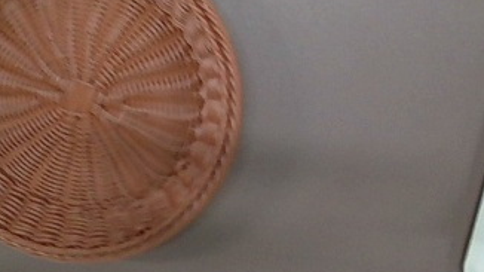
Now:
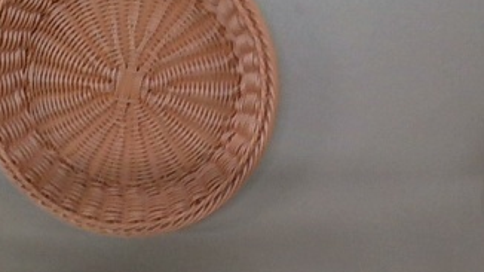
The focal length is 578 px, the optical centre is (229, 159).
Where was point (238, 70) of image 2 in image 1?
[201, 95]
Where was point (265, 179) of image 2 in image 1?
[218, 213]
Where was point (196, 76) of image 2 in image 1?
[155, 96]
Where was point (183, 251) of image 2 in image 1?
out of view
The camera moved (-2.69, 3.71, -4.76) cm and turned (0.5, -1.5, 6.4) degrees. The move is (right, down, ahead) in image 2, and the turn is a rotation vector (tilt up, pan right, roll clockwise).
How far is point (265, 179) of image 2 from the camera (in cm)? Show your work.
In image 1: (218, 213)
Lens distortion: small
Without the rotation = (218, 213) rotated by (-0.5, 1.5, -6.4) degrees = (239, 218)
Disparity in y = 218 − 179 = 39 px
Pixels from centre = 218 − 159 = 59 px
Depth = (focal length × move down − pixels from centre × move ahead) / disparity = (578 × 3.71 − 59 × (-4.76)) / 39 = (2144.38 − (-280.84)) / 39 = 2425.22 / 39 = 62.2 cm
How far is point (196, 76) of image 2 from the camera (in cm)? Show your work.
In image 1: (155, 96)
Lens distortion: small
Without the rotation = (155, 96) rotated by (-0.5, 1.5, -6.4) degrees = (164, 109)
Disparity in y = 109 − 76 = 33 px
Pixels from centre = 109 − 159 = -50 px
Depth = (focal length × move down − pixels from centre × move ahead) / disparity = (578 × 3.71 − (-50) × (-4.76)) / 33 = (2144.38 − 238) / 33 = 1906.38 / 33 = 57.8 cm
